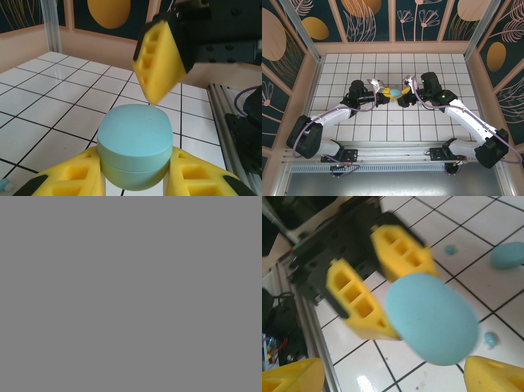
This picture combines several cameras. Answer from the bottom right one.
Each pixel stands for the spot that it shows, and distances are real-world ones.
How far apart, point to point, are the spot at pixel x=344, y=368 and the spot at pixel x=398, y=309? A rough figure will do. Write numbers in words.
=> twelve inches
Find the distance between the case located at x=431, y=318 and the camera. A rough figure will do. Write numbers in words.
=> four inches
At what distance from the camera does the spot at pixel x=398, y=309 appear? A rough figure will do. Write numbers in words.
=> four inches
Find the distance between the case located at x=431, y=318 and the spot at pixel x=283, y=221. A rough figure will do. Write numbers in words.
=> four inches
